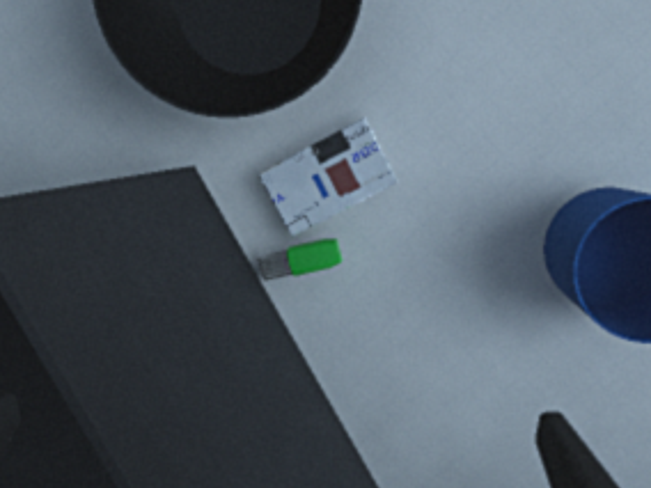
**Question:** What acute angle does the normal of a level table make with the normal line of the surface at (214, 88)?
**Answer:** 57°

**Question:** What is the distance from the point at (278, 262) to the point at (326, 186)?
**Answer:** 4.4 cm

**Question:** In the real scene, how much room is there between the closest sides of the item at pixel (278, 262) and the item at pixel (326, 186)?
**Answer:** 0.5 cm

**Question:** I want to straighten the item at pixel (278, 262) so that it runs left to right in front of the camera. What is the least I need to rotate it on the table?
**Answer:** 14°

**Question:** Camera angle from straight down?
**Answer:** 12°

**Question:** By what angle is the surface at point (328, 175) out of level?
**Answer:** 0°

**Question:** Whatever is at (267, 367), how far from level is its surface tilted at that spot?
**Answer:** 90°

